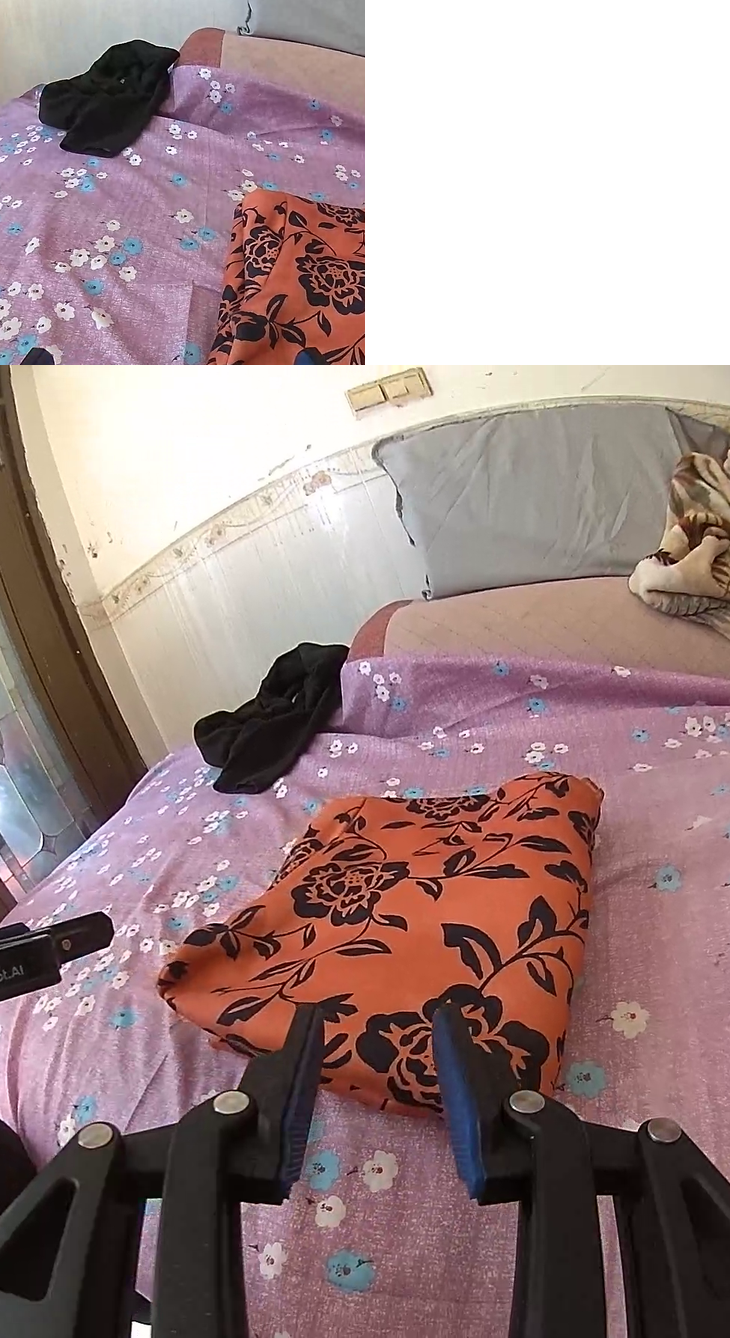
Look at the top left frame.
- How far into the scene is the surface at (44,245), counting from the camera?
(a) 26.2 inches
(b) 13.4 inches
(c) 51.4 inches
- b
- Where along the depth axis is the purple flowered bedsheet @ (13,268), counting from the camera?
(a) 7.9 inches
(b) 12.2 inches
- b
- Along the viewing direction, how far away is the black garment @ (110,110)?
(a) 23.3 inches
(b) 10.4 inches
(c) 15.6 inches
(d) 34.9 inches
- a
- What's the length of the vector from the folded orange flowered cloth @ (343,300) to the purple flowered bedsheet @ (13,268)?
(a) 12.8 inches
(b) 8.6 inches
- a
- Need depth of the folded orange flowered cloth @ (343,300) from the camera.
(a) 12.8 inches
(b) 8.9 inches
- b
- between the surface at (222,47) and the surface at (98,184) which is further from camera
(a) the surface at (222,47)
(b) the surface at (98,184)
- a
